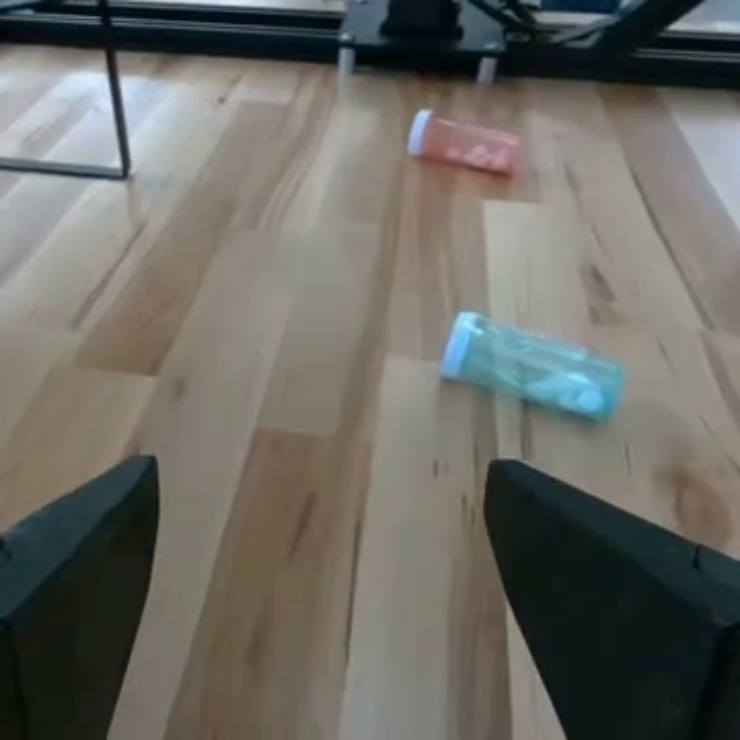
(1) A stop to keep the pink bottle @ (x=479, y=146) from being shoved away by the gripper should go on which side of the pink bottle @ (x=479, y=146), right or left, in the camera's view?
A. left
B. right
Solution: B.
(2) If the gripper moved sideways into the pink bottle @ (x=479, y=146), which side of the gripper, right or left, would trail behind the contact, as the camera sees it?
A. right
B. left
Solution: B.
